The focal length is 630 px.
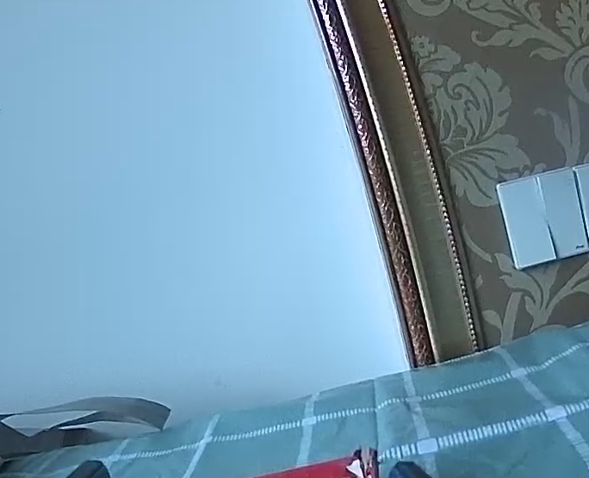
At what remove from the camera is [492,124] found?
637mm

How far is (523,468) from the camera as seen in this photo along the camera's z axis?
13.23 inches

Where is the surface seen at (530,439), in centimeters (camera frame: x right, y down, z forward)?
(15.0, 12.2, 37.0)

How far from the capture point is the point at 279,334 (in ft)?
2.441

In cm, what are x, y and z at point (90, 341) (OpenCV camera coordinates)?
(-25.3, 12.4, 76.3)

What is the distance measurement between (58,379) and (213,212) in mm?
294

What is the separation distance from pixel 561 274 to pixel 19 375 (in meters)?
0.671

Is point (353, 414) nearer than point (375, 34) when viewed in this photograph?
Yes

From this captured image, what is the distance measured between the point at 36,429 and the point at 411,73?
0.521 meters

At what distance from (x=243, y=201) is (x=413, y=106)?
22.7 centimetres

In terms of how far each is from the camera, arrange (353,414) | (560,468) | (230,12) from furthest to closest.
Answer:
(230,12)
(353,414)
(560,468)

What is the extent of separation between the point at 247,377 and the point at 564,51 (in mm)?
521

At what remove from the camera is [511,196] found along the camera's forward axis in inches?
24.97

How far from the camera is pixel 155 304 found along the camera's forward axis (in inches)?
29.67

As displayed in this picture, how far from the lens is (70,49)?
74.6 centimetres

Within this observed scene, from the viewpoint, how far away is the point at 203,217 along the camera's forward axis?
744mm

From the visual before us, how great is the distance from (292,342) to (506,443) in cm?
39.6

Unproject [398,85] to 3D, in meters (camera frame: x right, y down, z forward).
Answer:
(0.105, -0.156, 0.633)

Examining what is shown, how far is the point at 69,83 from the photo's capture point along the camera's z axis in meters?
0.749

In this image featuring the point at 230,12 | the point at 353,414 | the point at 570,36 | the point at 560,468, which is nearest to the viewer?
the point at 560,468

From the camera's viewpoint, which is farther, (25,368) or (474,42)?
(25,368)

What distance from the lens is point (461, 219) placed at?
0.642 m
